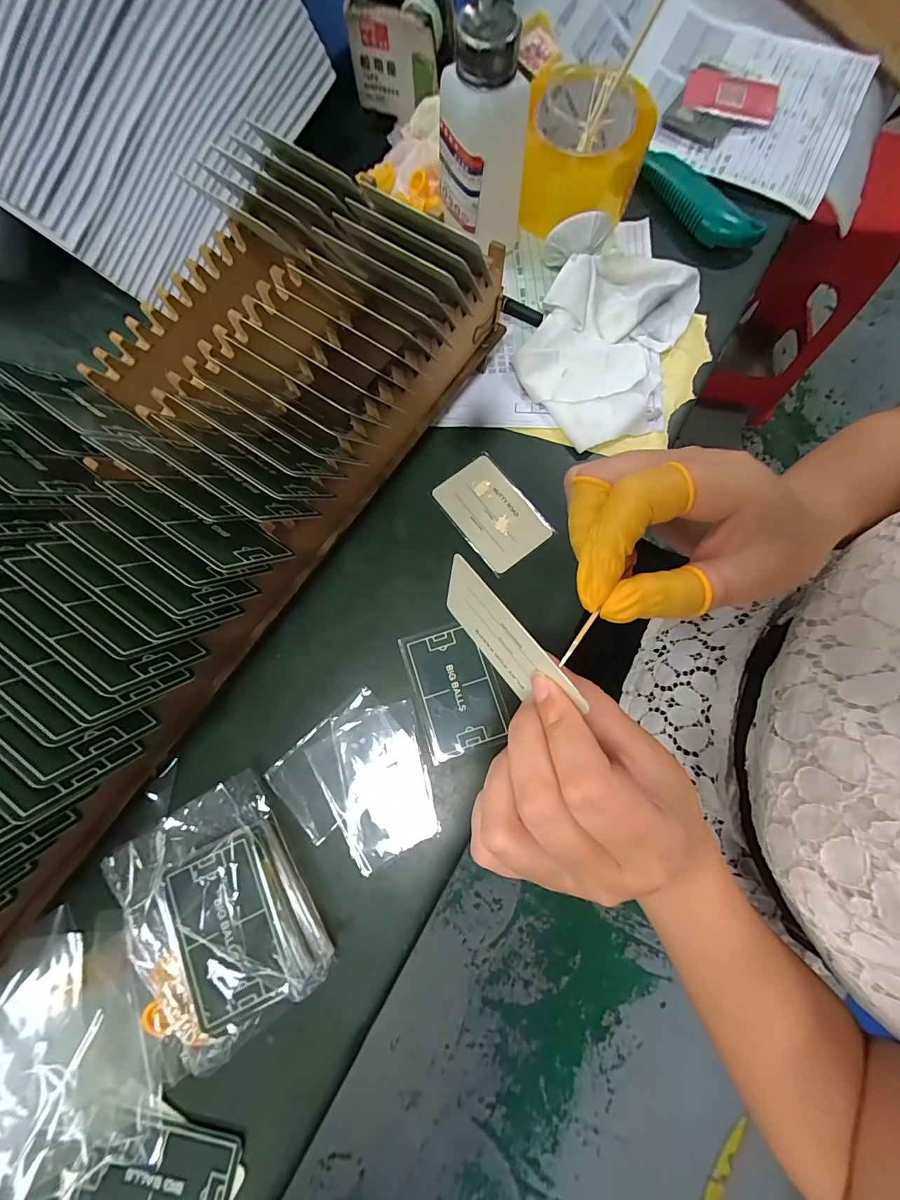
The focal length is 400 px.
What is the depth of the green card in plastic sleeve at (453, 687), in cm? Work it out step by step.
Edge pixels: (434, 631), (470, 752)
Real size ~ 8.7 cm
Size in the image = sqrt((470 - 434)**2 + (752 - 631)**2) = 126 px
Depth = focal length * real size / size in the image = 400 * 8.7 / 126 = 27.6 cm
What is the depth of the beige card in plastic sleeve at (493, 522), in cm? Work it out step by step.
Edge pixels: (457, 472), (526, 556)
Real size ~ 8.3 cm
Size in the image = sqrt((526 - 457)**2 + (556 - 472)**2) = 109 px
Depth = focal length * real size / size in the image = 400 * 8.3 / 109 = 30.5 cm
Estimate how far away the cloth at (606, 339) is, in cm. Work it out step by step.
Edge pixels: (606, 249), (606, 447)
Real size ~ 16.0 cm
Size in the image = 447 - 249 = 198 px
Depth = focal length * real size / size in the image = 400 * 16.0 / 198 = 32.3 cm
